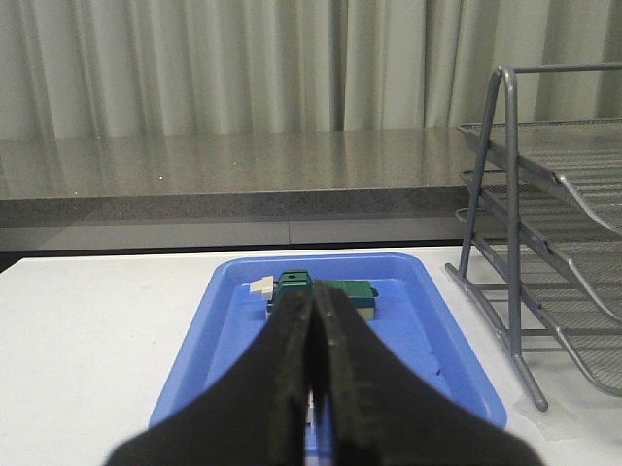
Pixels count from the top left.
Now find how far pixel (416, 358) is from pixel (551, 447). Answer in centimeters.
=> It's about 13.4 cm.
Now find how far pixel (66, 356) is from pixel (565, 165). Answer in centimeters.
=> It's about 58.1 cm.
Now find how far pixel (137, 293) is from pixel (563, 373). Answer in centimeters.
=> It's about 49.7 cm.
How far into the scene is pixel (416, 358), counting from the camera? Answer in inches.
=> It's roughly 18.3 in from the lens.
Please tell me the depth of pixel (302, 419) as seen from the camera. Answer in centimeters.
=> Maybe 8.1 cm.
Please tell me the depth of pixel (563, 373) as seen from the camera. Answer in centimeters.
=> Maybe 44.7 cm.
